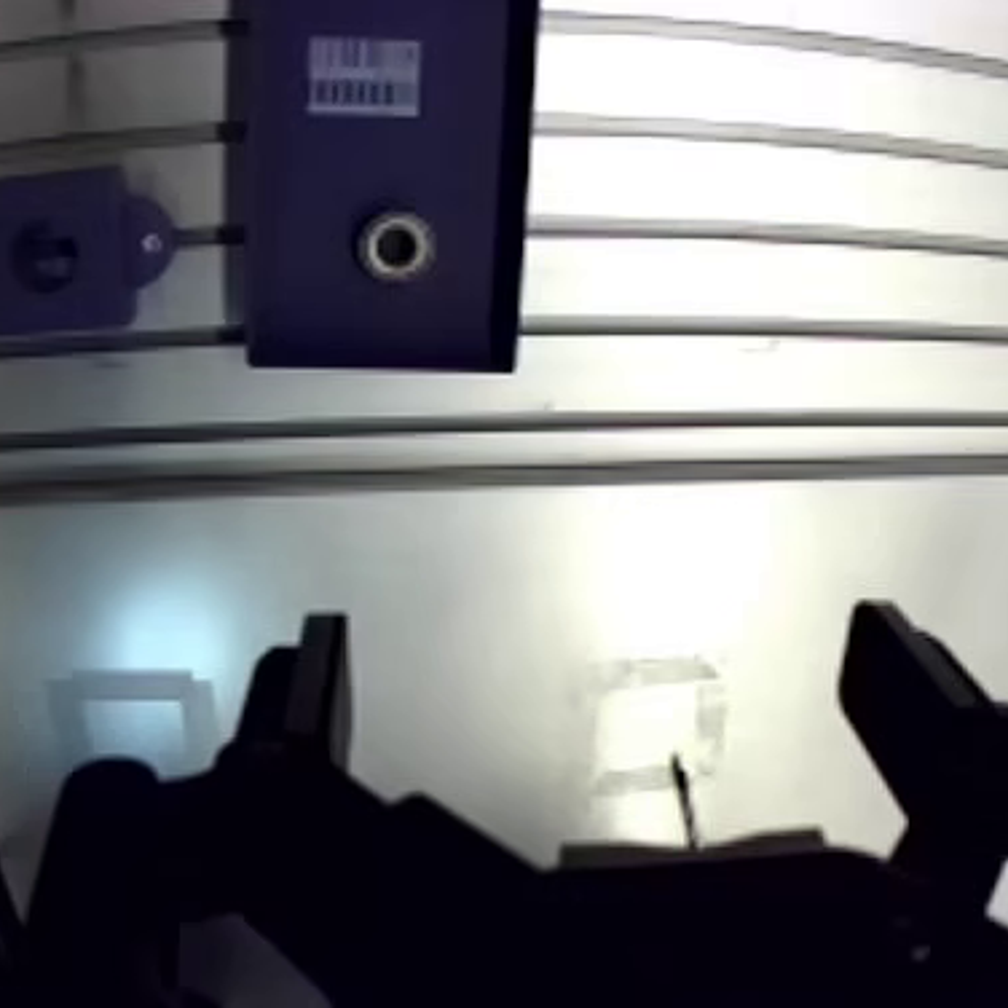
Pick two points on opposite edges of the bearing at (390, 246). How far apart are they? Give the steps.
Physical size ~ 3.4 cm
Opposite edges: (357, 246), (432, 246)
Size in pixels = 432 - 357 = 75 px
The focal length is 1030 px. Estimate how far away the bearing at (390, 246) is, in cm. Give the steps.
Distance from the camera = focal length * physical size / size in pixels = 1030 * 3.4 / 75 = 46.7 cm
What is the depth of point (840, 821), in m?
0.633
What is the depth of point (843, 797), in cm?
62.3
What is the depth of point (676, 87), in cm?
45.0
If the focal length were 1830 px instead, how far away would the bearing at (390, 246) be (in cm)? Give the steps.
Distance from the camera = focal length * physical size / size in pixels = 1830 * 3.4 / 75 = 83.0 cm
